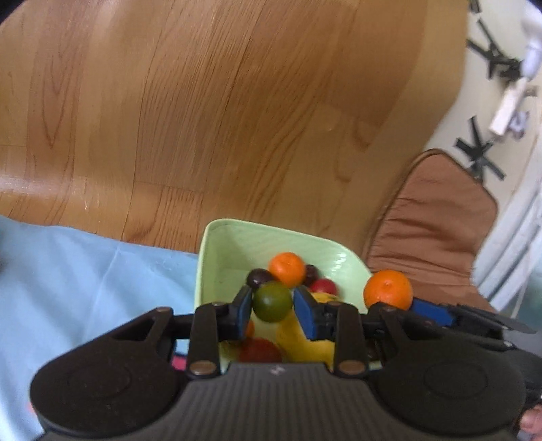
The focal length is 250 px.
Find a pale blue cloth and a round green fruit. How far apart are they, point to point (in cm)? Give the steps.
Pale blue cloth: pixel (84, 272), depth ≈ 17.8 cm
Round green fruit: pixel (272, 302), depth ≈ 14.9 cm
Offset across the image ≈ 17.3 cm
Depth offset = 17.8 − 14.9 = 2.9 cm
Total distance = √(offset across the image² + depth offset²) = √(17.3² + 2.9²) = 17.5 cm
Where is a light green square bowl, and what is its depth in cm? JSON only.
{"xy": [236, 244], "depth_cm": 26.4}
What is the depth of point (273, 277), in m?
0.23
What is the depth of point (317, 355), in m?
0.15
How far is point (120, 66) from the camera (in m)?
0.18
